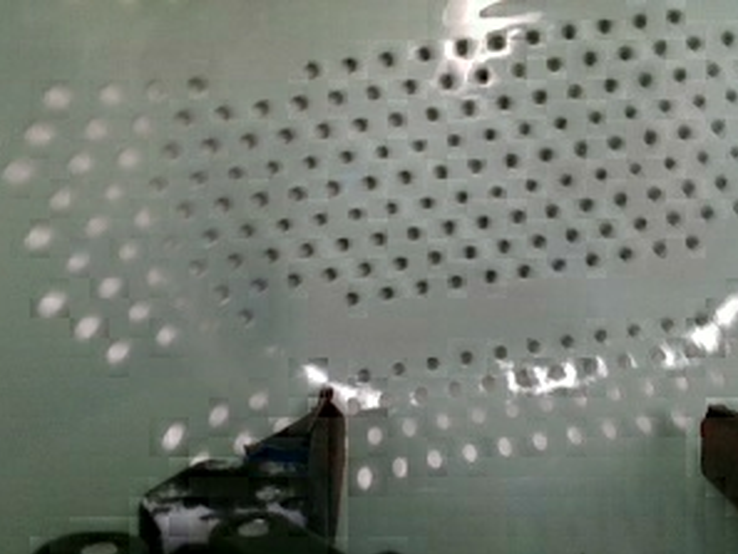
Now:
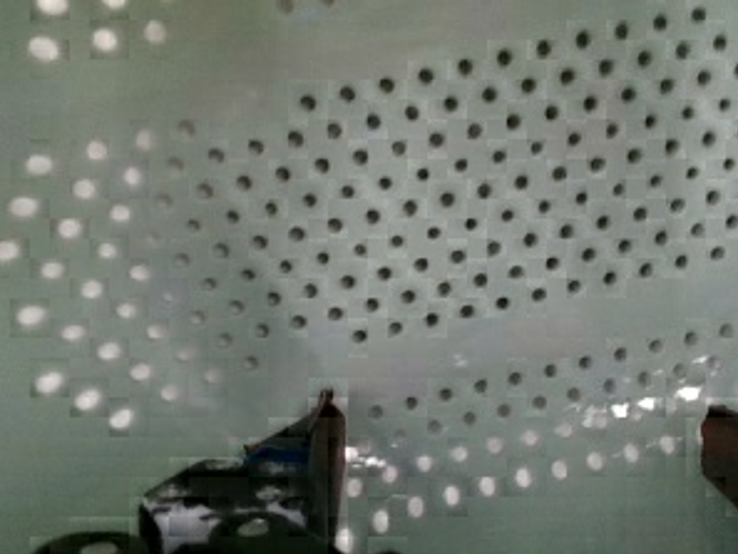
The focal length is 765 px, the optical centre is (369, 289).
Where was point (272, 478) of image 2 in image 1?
on the gripper
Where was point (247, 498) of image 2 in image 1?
on the gripper
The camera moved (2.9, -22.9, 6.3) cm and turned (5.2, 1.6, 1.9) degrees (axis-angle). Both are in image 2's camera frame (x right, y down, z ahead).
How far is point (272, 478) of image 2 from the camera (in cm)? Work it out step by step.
Match in image 1: it moves with the camera, so can't triangulate
Depth by eye ≈ 11.9 cm
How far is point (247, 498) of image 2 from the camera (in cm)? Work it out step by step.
Match in image 1: it moves with the camera, so can't triangulate
Depth by eye ≈ 11.2 cm
